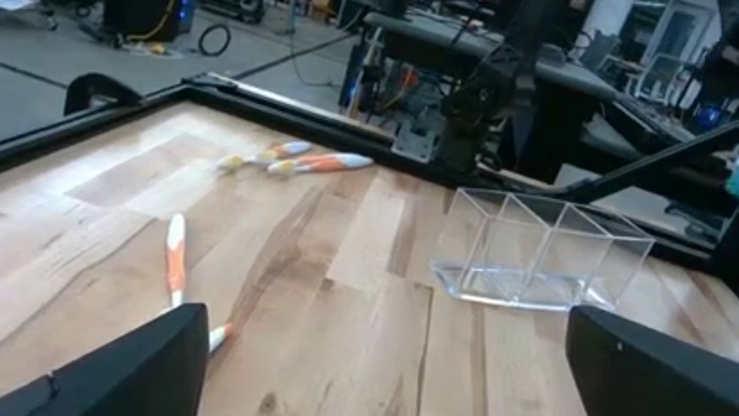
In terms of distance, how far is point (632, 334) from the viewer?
0.09m

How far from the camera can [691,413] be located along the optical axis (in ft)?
0.25

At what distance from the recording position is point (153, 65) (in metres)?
2.72

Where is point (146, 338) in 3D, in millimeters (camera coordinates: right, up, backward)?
(-34, -20, -86)

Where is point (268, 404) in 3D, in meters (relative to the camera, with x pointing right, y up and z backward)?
(-0.045, -0.088, -0.254)

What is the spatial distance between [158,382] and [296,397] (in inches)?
7.49

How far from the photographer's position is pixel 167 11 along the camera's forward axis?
10.075ft

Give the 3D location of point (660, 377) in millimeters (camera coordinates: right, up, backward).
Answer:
(41, -24, -82)

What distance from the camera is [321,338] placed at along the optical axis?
0.996 ft

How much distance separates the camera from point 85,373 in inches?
2.87

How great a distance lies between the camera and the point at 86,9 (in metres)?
3.15

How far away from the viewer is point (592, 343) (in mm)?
100

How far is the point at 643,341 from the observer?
8.9 centimetres
